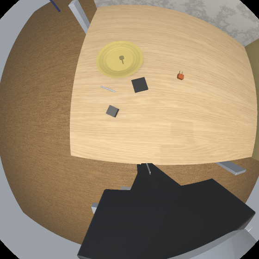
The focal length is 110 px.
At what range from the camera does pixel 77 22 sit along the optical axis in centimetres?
112.8

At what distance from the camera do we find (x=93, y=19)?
0.372m

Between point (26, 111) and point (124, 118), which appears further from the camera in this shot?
point (26, 111)

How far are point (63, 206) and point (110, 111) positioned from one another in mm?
2448

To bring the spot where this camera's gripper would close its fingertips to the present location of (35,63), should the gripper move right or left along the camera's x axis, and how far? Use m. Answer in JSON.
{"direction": "left", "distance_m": 1.954}

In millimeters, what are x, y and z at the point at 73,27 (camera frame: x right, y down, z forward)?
(-1075, -1967, 1145)

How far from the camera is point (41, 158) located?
1420 mm

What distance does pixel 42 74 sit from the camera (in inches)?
49.70

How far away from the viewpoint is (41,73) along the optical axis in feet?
4.140

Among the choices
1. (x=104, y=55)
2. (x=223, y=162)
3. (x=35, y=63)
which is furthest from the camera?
(x=35, y=63)

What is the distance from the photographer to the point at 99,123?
436 millimetres

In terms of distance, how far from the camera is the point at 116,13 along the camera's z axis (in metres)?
0.364

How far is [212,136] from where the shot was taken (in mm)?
421

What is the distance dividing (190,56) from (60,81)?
1674 millimetres

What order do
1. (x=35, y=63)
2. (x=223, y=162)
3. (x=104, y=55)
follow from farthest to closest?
(x=35, y=63) > (x=223, y=162) > (x=104, y=55)

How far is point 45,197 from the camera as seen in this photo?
1.539 m

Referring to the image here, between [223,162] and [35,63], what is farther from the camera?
[35,63]

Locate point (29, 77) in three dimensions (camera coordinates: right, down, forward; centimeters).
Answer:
(-205.2, -107.6, 127.3)

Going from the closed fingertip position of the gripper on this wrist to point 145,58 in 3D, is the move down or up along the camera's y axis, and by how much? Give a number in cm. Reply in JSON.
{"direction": "up", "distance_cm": 37.3}

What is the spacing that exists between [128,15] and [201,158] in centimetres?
91.6

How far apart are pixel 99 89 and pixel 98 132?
186 millimetres

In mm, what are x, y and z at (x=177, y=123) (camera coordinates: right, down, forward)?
(208, -27, 423)

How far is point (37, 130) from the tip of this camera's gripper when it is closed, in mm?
2051

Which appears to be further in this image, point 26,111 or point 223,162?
point 26,111

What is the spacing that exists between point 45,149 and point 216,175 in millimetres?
3069

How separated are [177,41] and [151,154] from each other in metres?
0.591

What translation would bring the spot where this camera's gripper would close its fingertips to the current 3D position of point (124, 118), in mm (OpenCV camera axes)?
(-47, -99, 276)
